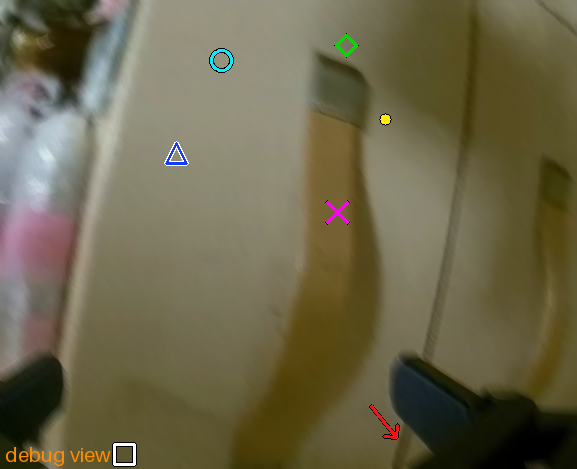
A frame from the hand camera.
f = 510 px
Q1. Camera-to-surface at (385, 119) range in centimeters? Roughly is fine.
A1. 21 cm or so.

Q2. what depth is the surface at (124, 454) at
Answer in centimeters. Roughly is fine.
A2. Looks like 17 cm.

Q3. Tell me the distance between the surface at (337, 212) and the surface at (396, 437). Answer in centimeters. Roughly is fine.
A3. About 11 cm apart.

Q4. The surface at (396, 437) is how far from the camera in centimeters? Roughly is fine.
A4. 22 cm from the camera.

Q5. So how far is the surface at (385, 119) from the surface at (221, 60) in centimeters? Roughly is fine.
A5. The distance is about 7 cm.

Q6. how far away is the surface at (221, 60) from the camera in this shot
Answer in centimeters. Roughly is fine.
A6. Approximately 18 cm.

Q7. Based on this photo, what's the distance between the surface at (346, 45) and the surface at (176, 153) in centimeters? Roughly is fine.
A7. Roughly 9 cm in a straight line.

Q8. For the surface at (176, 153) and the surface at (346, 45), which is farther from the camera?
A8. The surface at (346, 45) is more distant.

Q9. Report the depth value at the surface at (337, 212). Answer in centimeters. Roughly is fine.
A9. 19 cm, roughly.

